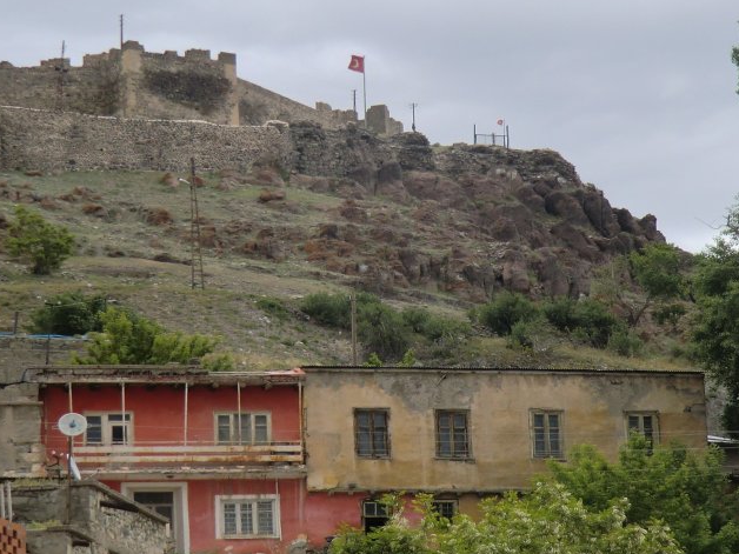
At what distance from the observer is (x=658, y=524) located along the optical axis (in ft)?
101

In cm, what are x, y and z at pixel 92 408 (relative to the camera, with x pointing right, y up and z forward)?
(-636, -302, 4483)

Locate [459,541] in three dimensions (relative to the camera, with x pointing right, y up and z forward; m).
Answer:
(1.38, -4.06, 29.99)

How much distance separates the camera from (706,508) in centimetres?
4272

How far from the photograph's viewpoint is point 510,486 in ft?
151

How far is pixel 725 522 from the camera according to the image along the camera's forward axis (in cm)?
4285

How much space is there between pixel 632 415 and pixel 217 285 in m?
33.1

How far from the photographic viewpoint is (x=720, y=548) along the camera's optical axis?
4092 cm

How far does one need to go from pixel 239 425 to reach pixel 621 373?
9.53m

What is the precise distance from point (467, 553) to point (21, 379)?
18096 mm

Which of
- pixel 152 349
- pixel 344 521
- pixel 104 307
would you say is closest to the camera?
pixel 344 521

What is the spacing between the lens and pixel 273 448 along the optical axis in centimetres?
4529

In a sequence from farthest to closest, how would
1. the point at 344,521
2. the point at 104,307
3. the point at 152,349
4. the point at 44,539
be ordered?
the point at 104,307 > the point at 152,349 > the point at 344,521 > the point at 44,539

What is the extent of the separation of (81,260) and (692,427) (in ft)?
123

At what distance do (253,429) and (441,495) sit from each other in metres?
4.67

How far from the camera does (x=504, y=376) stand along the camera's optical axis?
4685cm

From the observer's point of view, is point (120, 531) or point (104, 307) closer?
point (120, 531)

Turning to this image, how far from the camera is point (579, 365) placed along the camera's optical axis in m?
72.7

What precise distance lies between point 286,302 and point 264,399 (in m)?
29.9

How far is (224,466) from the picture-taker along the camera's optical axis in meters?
44.8

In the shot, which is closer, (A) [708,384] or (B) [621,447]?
(B) [621,447]

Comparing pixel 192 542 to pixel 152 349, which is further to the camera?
pixel 152 349

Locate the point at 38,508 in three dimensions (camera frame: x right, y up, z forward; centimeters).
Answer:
(-452, -316, 2668)
